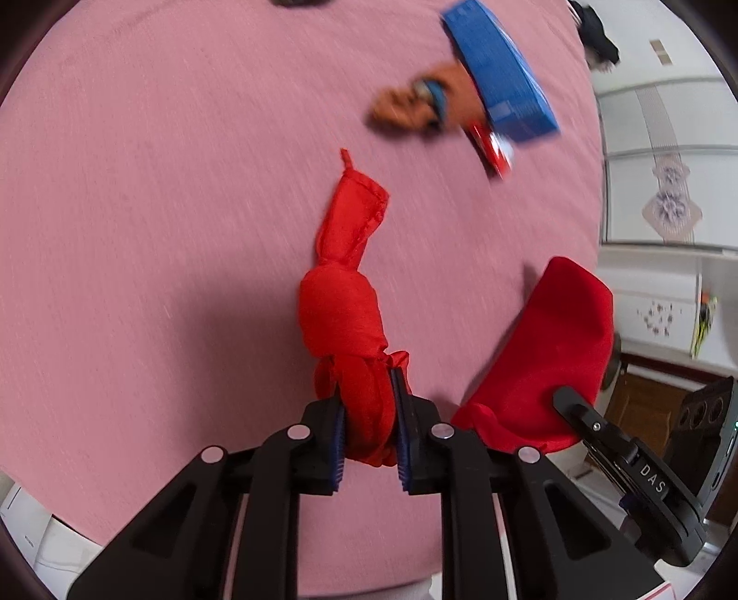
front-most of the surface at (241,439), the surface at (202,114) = surface at (202,114)
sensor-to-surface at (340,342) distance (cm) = 11.0
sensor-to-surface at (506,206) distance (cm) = 20.6
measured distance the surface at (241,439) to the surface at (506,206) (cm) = 26.5
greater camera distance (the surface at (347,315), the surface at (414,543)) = surface at (414,543)
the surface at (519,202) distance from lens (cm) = 21.3
